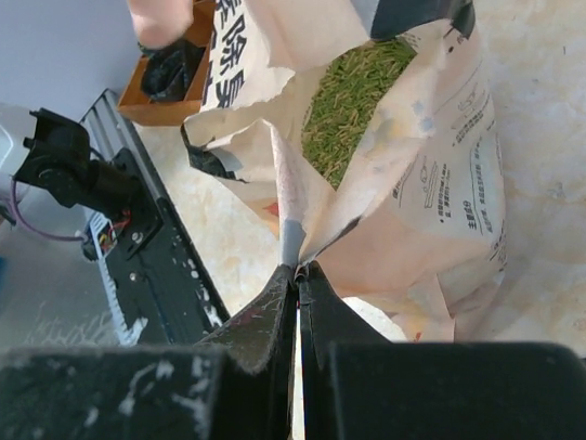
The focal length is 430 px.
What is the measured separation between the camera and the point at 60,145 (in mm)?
488

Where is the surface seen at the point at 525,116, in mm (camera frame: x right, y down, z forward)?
(176, -78, 310)

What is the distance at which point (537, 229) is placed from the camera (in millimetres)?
279

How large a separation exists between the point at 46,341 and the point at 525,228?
1.970ft

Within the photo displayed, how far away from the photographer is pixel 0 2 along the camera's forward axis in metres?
0.65

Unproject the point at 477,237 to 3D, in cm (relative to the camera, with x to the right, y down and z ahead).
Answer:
(9.1, 0.9, 20.6)

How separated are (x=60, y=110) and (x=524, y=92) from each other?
2.537 feet

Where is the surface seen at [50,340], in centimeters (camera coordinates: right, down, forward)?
(-32.4, 16.1, 58.2)

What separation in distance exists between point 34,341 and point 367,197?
0.62 m

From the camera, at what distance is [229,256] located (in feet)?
1.47

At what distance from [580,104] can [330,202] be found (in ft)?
0.82

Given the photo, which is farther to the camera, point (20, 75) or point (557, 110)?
point (20, 75)

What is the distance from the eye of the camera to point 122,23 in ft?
2.43

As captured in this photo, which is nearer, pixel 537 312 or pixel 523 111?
pixel 537 312

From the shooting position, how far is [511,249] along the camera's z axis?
0.28 metres

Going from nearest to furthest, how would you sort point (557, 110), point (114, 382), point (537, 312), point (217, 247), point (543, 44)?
point (114, 382), point (537, 312), point (557, 110), point (543, 44), point (217, 247)

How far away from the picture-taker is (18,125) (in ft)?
1.51

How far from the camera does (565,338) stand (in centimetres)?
24.8

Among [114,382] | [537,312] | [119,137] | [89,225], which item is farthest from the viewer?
[119,137]

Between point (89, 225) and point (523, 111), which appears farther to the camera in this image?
point (89, 225)

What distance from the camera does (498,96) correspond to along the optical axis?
1.076 feet

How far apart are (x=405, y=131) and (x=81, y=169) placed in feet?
1.50

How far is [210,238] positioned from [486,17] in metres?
0.35
